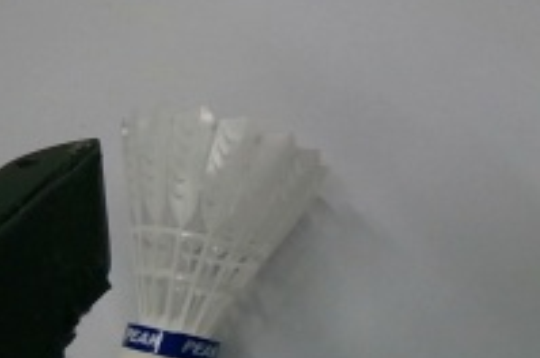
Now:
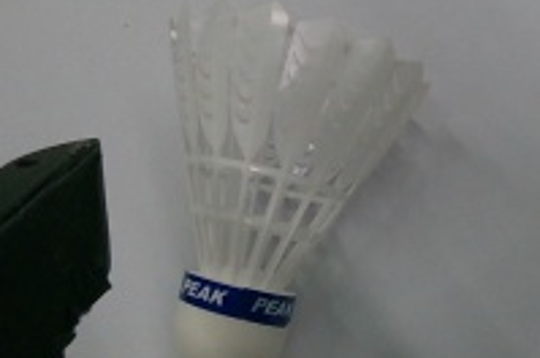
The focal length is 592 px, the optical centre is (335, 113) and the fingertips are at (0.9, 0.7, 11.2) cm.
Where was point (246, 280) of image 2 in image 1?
[179, 325]
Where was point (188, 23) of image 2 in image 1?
[136, 122]
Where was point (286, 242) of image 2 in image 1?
[211, 295]
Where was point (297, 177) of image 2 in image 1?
[220, 241]
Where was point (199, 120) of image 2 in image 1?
[142, 197]
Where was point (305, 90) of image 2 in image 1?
[226, 172]
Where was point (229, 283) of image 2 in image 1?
[164, 328]
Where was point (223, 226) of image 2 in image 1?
[161, 283]
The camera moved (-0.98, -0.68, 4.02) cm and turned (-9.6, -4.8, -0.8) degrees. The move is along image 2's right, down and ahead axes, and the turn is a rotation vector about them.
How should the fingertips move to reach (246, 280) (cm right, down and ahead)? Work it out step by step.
Same point in image 1: (179, 325)
Lens distortion: small
Corrected for the turn = (179, 325) rotated by (9.6, 4.8, 0.8) degrees = (235, 214)
Shift in y = 214 - 280 = -66 px
Pixels from centre = 214 - 113 = 101 px
Depth = (focal length · move down - pixels from centre · move ahead) / shift = (592 · (-0.68) - 101 · 4.02) / (-66) = (-402.56 - 406.02) / (-66) = -808.58 / (-66) = 12.3 cm
Right of the camera = (x - centre x) · depth / focal length = (246 - 335) · 12.3 / 592 = -1.8 cm
Down from the camera = (y - centre y) · depth / focal length = (280 - 113) · 12.3 / 592 = 3.5 cm
From the fingertips = (right, down, depth) - fingertips = (-1.8, 3.5, 12.3) - (0.9, 0.7, 11.2) = (-2.7, 2.8, 1.1) cm
If I closed now, would that point be between the fingertips? no
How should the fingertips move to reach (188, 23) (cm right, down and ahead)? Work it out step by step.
Same point in image 1: (136, 122)
Lens distortion: small
Corrected for the turn = (136, 122) rotated by (9.6, 4.8, 0.8) degrees = (189, 21)
Shift in y = 21 - 23 = -2 px, too small to triangulate
Depth ≈ 13.4 cm
Right of the camera = (x - centre x) · depth / focal length = (188 - 335) · 13.4 / 592 = -3.3 cm
Down from the camera = (y - centre y) · depth / focal length = (23 - 113) · 13.4 / 592 = -2.0 cm
From the fingertips = (right, down, depth) - fingertips = (-3.3, -2.0, 13.4) - (0.9, 0.7, 11.2) = (-4.2, -2.7, 2.2) cm
If I closed now, would that point be between the fingertips? no
